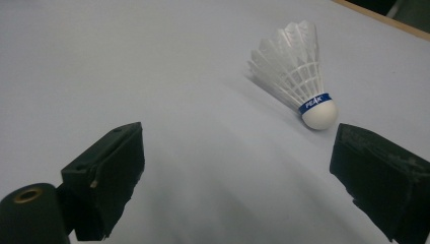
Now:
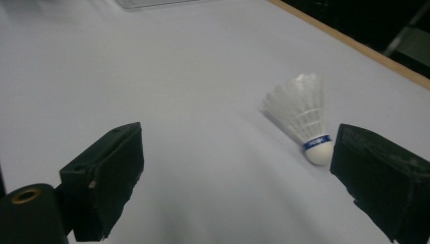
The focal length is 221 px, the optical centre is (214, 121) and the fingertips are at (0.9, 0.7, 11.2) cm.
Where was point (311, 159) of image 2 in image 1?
[309, 124]
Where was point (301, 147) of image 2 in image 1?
[297, 113]
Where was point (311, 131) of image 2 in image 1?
[307, 91]
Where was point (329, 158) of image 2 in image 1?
[330, 120]
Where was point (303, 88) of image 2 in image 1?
[293, 40]
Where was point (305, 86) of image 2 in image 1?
[296, 37]
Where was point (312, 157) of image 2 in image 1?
[311, 121]
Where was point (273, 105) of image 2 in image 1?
[260, 65]
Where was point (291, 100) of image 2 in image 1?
[280, 55]
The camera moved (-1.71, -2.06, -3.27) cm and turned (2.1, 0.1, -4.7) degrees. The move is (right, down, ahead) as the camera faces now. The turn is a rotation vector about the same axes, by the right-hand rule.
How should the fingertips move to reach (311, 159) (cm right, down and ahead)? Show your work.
In image 1: (309, 124)
Lens distortion: small
Corrected for the turn = (309, 124) rotated by (-2.1, -0.1, 4.7) degrees = (308, 140)
Shift in y = 140 - 159 = -19 px
Pixels from centre = 140 - 121 = 19 px
Depth = (focal length * move down - pixels from centre * move ahead) / shift = (221 * (-2.06) - 19 * (-3.27)) / (-19) = (-455.26 - (-62.13)) / (-19) = -393.13 / (-19) = 20.7 cm
Right of the camera = (x - centre x) * depth / focal length = (311 - 214) * 20.7 / 221 = 9.1 cm
Down from the camera = (y - centre y) * depth / focal length = (159 - 121) * 20.7 / 221 = 3.6 cm
Offset = (right, down, depth) - fingertips = (9.1, 3.6, 20.7) - (0.9, 0.7, 11.2) = (8.2, 2.9, 9.5) cm
Between the fingers? no
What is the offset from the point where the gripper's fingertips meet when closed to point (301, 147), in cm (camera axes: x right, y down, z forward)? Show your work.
In image 1: (297, 113)
Lens distortion: small
Corrected for the turn = (297, 113) rotated by (-2.1, -0.1, 4.7) degrees = (297, 128)
Shift in y = 128 - 147 = -19 px
Pixels from centre = 128 - 121 = 7 px
Depth = (focal length * move down - pixels from centre * move ahead) / shift = (221 * (-2.06) - 7 * (-3.27)) / (-19) = (-455.26 - (-22.89)) / (-19) = -432.37 / (-19) = 22.8 cm
Right of the camera = (x - centre x) * depth / focal length = (301 - 214) * 22.8 / 221 = 9.0 cm
Down from the camera = (y - centre y) * depth / focal length = (147 - 121) * 22.8 / 221 = 2.7 cm
Offset = (right, down, depth) - fingertips = (9.0, 2.7, 22.8) - (0.9, 0.7, 11.2) = (8.1, 2.0, 11.6) cm
Between the fingers? no
